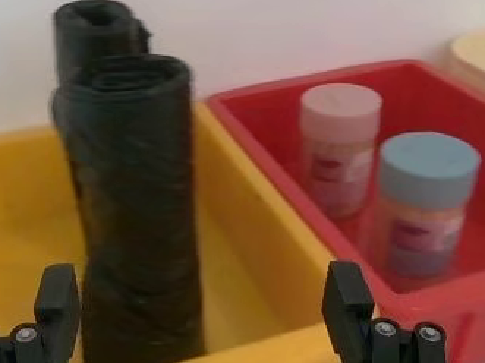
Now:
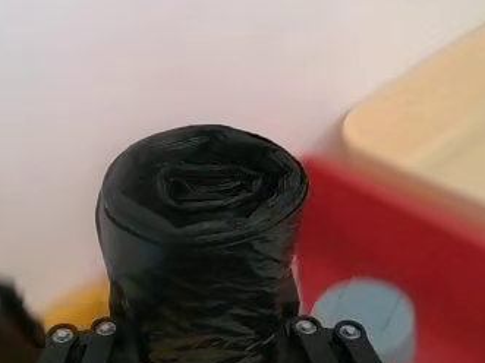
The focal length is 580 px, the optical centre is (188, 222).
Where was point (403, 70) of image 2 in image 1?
out of view
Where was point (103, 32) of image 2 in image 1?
out of view
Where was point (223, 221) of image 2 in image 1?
moved
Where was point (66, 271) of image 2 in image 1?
hidden
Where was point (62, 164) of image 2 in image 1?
out of view
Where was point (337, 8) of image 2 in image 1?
out of view
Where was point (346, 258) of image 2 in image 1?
hidden
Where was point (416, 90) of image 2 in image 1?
out of view
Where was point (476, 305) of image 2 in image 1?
out of view
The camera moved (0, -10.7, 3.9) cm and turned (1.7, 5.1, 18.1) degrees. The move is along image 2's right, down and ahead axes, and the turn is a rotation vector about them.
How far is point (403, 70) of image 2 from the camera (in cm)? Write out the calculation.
In image 1: out of view, so can't triangulate
Depth ≈ 47.5 cm
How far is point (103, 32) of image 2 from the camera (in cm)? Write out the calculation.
In image 1: out of view, so can't triangulate
Depth ≈ 34.4 cm
